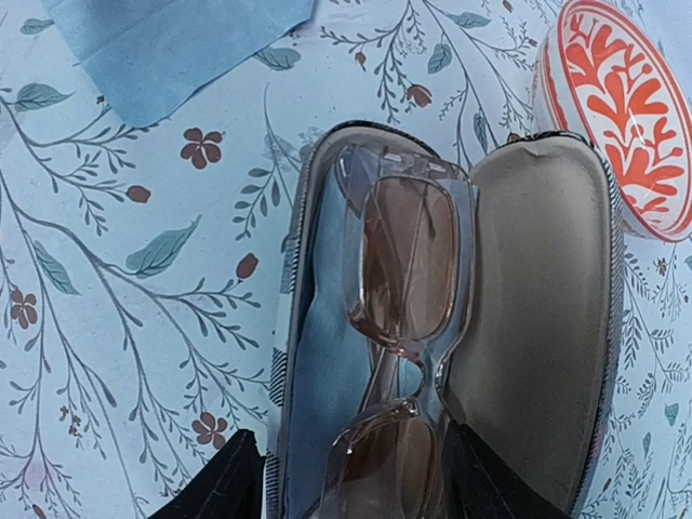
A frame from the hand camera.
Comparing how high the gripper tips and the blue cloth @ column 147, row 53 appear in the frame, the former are lower.
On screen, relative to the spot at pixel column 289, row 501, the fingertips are higher.
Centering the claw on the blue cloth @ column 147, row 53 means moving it 3.3 inches to the left and 4.4 inches up.
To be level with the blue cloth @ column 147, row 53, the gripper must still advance 3.3 inches.
